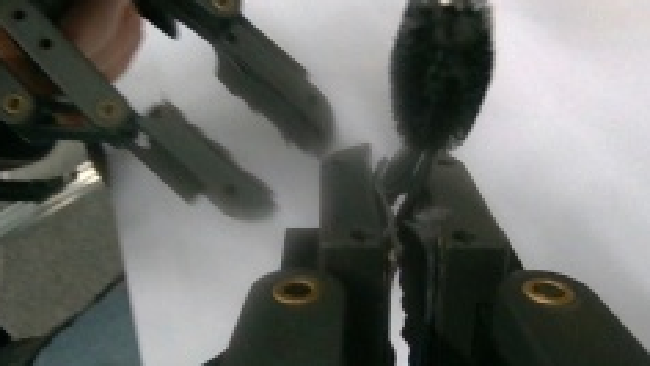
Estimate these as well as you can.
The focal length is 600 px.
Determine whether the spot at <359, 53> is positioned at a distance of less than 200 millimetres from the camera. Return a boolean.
false

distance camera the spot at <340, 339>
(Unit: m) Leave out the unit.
0.066

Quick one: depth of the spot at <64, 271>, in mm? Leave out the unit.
1286

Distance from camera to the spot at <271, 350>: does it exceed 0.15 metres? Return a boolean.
false

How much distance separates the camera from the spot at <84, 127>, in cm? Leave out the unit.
16.6

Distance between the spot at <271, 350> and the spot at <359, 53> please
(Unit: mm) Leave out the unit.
266

